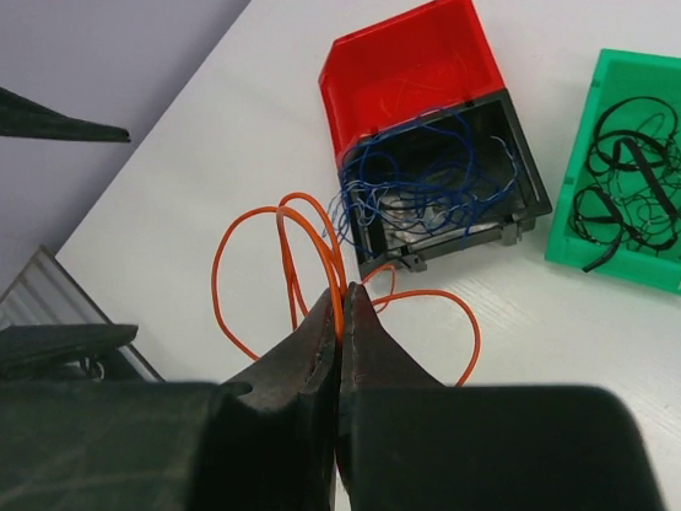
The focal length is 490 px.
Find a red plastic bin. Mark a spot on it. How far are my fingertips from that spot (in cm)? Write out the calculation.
Where the fingertips would meet: at (346, 296), depth ≈ 14.9 cm
Red plastic bin: at (422, 60), depth ≈ 53.0 cm
Forward = object depth − fingertip depth = 53.0 − 14.9 = 38.1 cm
Right of the fingertips ≈ 7.0 cm
Down from the fingertips ≈ -20.8 cm
Total distance = √(forward² + right² + down²) = √(38.1² + 7.0² + (-20.8)²) = 44.0 cm
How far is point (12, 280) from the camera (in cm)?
63.5
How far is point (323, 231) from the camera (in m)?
0.519
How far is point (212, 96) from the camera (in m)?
0.626
